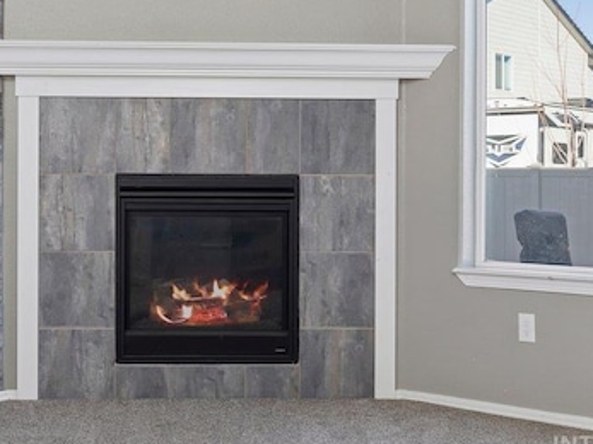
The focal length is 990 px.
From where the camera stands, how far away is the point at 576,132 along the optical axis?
4106 mm

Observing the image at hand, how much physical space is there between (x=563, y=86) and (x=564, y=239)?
63 cm

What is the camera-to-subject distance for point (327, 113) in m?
4.28

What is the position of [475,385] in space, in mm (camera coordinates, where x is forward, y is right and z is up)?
(4259, 745, -679)

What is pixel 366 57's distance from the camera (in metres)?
4.17

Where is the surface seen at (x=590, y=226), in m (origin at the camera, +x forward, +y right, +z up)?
(4.07, 1.17, -0.01)

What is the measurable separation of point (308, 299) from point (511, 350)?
86 cm

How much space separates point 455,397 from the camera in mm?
4306

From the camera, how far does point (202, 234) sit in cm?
429

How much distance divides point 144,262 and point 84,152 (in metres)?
0.54

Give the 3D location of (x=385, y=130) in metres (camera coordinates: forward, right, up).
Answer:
(4.32, 0.38, 0.40)

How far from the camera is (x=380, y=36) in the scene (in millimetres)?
4377

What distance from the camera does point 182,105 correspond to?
4.19 metres

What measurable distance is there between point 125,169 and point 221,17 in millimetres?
789

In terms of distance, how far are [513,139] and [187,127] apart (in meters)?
1.38

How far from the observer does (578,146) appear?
4.10m

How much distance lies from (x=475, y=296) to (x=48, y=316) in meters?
1.81

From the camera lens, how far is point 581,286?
3970mm
